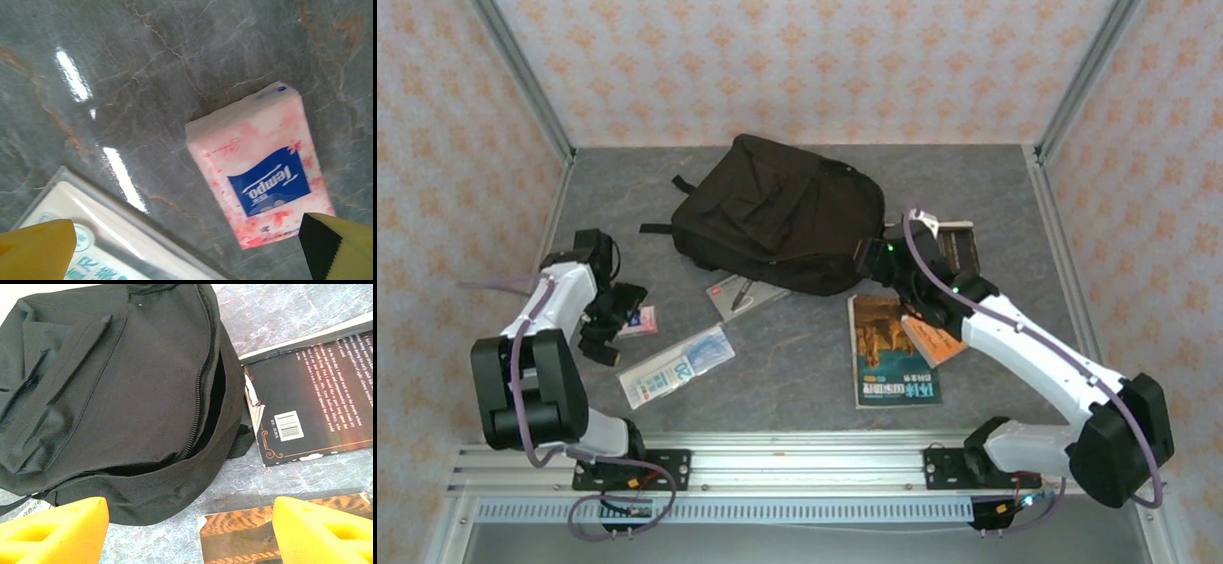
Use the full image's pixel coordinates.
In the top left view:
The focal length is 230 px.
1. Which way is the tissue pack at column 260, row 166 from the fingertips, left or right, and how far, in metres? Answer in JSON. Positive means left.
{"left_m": -0.033}
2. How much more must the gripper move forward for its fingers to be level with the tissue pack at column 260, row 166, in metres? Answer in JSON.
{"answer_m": 0.018}
